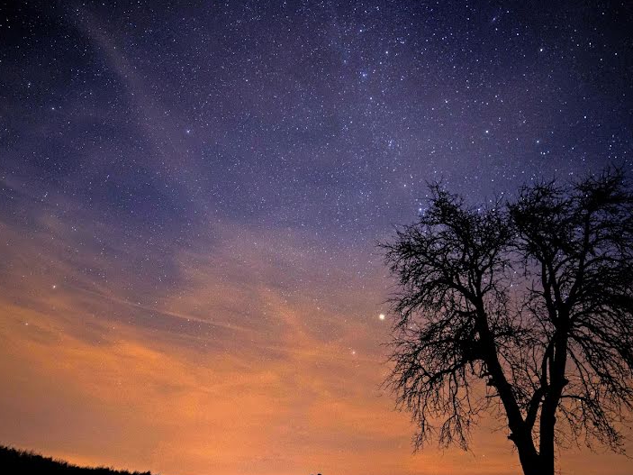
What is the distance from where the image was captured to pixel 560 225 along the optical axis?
42.1 ft

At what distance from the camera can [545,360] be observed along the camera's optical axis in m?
12.3

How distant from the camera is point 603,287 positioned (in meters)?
11.9

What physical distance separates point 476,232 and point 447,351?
3.99 metres

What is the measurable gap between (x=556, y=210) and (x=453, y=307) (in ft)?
14.7

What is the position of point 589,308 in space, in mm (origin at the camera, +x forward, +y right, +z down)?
(12098, 8135, 2118)

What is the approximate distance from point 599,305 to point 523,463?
5081mm

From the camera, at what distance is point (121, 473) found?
1225cm

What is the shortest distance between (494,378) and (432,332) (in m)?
2.25

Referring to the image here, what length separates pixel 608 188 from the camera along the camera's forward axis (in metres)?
12.8

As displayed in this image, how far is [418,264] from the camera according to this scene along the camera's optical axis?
14.0 metres

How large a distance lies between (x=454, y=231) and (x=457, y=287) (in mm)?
1875

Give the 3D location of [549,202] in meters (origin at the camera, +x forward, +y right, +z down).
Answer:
(13.24, 7.52, -1.13)

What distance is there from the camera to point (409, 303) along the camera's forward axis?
13796 mm

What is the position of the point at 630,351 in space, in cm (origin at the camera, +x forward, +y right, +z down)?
(1121, 875, 315)

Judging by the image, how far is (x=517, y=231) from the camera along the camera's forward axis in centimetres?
1325

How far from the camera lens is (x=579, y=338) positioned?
39.1ft

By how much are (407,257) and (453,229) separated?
180cm
